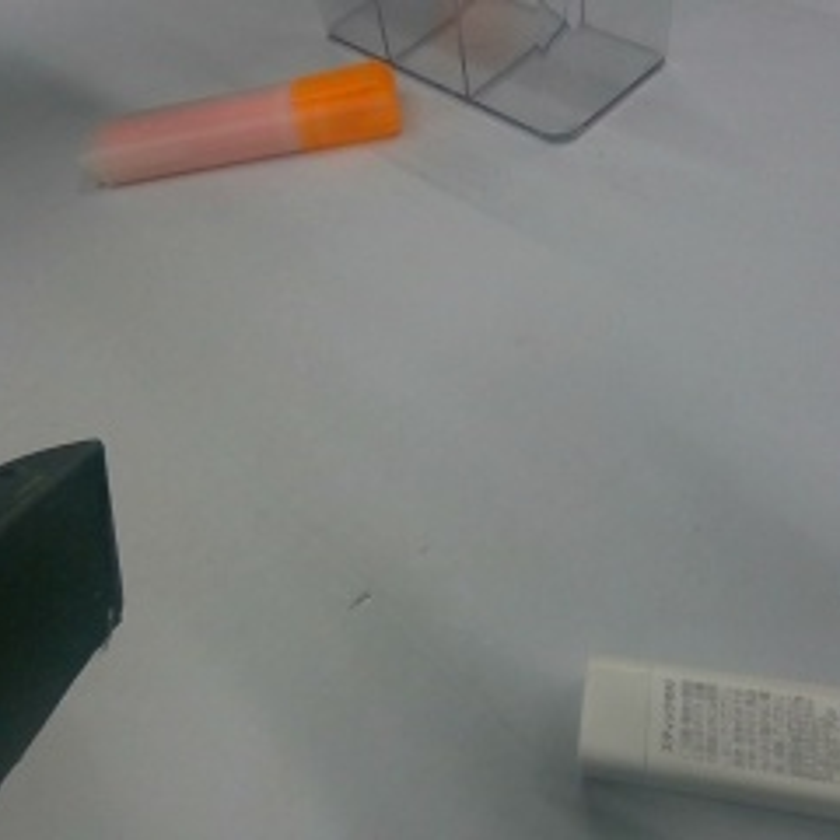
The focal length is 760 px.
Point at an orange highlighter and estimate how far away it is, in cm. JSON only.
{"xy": [337, 110], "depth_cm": 25.8}
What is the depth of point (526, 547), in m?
0.175
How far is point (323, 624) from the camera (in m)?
0.173
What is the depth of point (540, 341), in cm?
20.6
